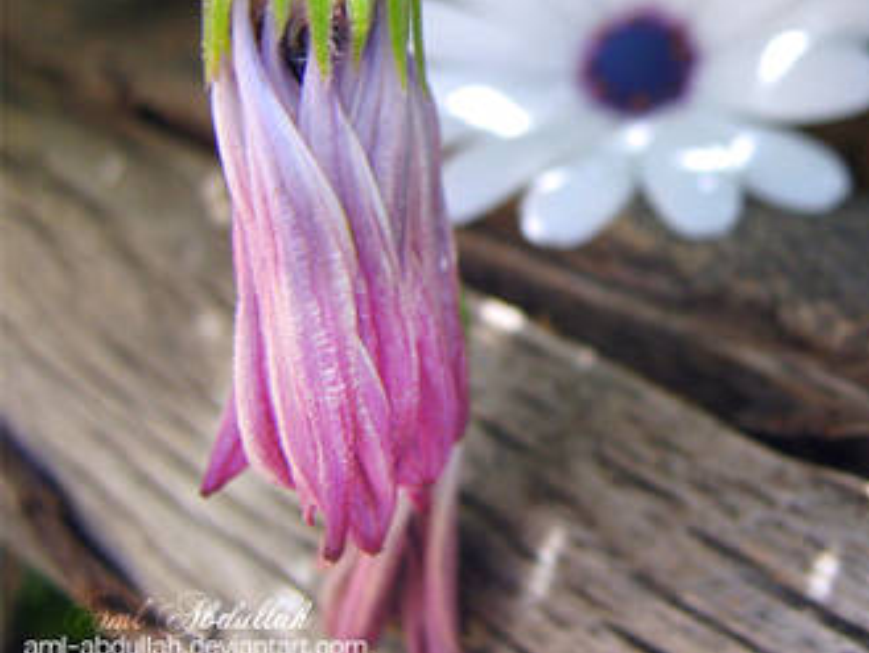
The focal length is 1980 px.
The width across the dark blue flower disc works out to 1.2 cm.
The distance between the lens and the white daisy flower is 22.3 cm.
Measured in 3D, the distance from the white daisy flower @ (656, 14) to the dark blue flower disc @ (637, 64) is 0.7 cm.
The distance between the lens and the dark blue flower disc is 22.0 cm.
